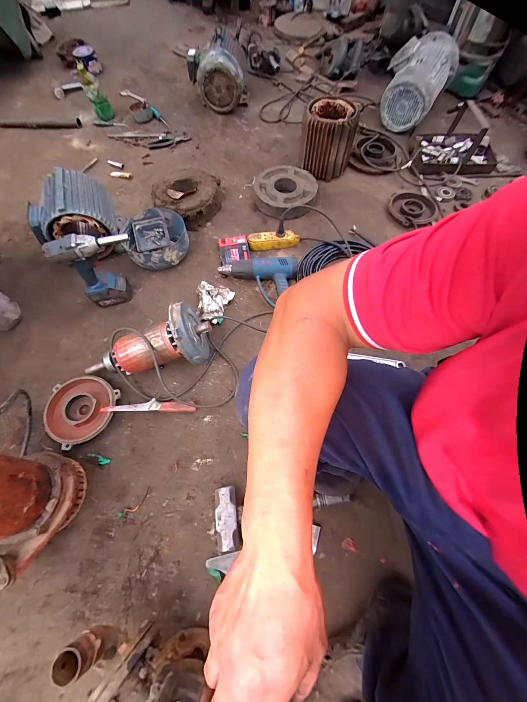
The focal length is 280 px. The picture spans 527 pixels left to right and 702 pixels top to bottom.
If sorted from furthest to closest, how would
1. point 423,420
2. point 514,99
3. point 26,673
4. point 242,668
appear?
point 514,99
point 26,673
point 423,420
point 242,668

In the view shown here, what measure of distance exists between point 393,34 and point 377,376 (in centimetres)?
150.9

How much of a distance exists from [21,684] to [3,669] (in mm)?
47

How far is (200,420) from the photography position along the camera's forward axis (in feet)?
2.54

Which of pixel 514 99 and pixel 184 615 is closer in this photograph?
pixel 184 615

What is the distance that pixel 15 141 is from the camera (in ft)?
4.34

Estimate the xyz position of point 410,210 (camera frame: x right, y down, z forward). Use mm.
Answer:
(537, -517, 1026)

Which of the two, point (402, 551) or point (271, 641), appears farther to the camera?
point (402, 551)

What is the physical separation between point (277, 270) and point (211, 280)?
0.775 feet

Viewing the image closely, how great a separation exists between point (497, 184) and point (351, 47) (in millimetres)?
783

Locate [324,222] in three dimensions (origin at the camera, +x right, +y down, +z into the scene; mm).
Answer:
(221, -467, 1019)

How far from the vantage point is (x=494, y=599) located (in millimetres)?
323

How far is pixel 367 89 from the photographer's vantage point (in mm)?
1196

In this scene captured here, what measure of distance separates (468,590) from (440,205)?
3.776 feet

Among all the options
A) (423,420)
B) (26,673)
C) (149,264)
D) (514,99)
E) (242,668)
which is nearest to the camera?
(242,668)

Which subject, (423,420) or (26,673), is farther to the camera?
(26,673)

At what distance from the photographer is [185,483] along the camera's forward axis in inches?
27.88

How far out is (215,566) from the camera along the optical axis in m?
0.63

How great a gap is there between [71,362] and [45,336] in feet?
0.46

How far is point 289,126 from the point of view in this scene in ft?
4.24

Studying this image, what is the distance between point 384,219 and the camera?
1076mm

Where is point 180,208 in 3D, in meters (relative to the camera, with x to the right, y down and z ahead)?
(-0.301, -0.517, 1.014)

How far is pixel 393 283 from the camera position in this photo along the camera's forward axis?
23.5cm
